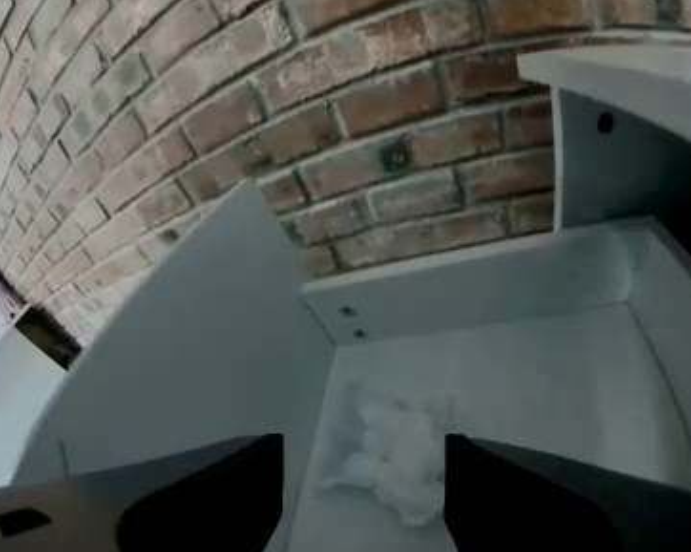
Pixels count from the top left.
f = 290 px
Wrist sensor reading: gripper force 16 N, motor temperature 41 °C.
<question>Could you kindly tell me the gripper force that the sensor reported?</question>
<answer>The reported gripper force is 16 N.</answer>
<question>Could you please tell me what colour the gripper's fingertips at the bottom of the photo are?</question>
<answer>The gripper's fingertips are black.</answer>
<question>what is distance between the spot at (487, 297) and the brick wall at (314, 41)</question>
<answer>294 millimetres</answer>
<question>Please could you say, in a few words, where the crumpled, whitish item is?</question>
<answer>Inside the pale, open compartment.</answer>
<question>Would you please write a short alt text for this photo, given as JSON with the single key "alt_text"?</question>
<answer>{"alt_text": "A gripper reaching towards a crumpled, whitish item in a pale compartment, with a brick wall behind."}</answer>
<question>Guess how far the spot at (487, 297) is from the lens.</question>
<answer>216 millimetres</answer>
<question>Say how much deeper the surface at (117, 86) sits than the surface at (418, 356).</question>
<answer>48 millimetres</answer>
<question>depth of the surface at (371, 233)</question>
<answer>389 millimetres</answer>
